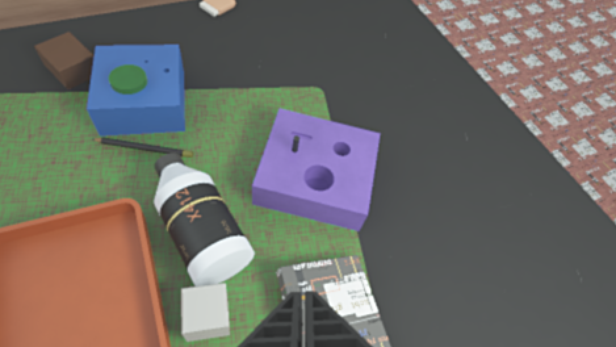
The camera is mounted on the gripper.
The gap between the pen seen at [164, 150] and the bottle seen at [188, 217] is 28 millimeters.
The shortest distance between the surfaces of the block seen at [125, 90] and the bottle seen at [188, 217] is 62 millimeters.
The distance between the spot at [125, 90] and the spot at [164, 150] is 79 millimeters.
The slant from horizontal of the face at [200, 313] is 0 degrees.
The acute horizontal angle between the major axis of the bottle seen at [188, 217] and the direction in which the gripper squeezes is 59 degrees.
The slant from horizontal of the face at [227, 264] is 90 degrees.
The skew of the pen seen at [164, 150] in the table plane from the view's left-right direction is 6 degrees.
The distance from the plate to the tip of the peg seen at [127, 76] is 8 millimeters.
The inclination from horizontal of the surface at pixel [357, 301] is 12 degrees.
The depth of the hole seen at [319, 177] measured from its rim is 27 millimeters.
